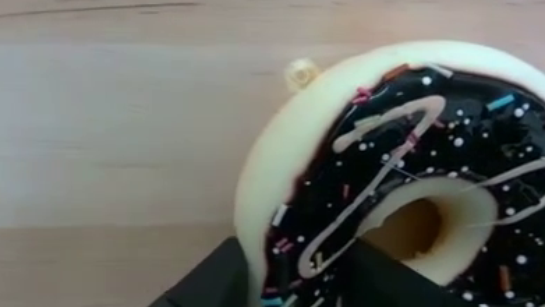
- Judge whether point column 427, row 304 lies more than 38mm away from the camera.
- Yes.
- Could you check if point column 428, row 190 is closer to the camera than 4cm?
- No.
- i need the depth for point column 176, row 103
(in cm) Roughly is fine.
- Roughly 11cm.
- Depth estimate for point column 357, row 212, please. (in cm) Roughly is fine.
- Roughly 9cm.
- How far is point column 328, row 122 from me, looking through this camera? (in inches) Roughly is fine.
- Roughly 3in.
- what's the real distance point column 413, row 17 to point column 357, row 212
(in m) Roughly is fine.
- Roughly 0.05m.
